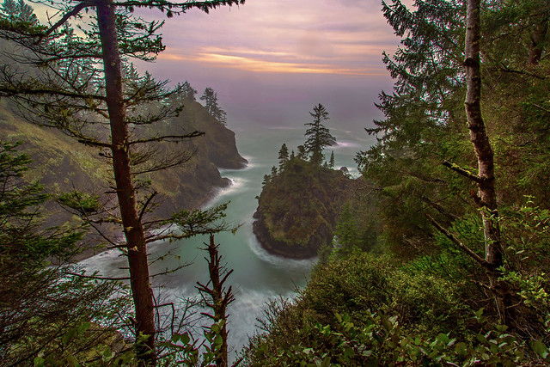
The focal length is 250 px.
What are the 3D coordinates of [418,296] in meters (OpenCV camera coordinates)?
(3.22, 2.54, 5.48)

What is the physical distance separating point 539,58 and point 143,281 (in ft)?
42.6

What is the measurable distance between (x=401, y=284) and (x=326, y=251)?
20200 mm

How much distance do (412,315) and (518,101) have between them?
18.9 feet

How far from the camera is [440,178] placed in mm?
9594

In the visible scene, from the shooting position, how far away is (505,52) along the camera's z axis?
25.3 ft

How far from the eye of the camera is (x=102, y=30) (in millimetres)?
4969

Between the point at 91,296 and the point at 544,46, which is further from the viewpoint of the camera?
the point at 544,46

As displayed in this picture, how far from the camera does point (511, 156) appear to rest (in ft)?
18.7

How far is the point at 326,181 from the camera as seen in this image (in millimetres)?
36219

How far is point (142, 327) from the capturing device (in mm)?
5410

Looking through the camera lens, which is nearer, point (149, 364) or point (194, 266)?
point (149, 364)

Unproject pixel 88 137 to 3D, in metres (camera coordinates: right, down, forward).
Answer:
(-3.93, -0.96, 5.18)

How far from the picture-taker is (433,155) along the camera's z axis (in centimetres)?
1011

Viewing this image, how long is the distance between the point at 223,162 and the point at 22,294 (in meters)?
62.5

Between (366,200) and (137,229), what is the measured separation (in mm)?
10093

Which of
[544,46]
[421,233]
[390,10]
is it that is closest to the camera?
[544,46]

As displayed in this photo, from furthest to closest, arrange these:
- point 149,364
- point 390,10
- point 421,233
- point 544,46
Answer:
1. point 421,233
2. point 390,10
3. point 544,46
4. point 149,364

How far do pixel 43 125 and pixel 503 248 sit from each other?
8.08 metres

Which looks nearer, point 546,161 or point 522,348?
point 522,348

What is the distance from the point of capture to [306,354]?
206 centimetres

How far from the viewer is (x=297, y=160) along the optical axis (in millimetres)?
35844

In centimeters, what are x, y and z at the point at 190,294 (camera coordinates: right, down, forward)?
(-899, 1177, 2603)
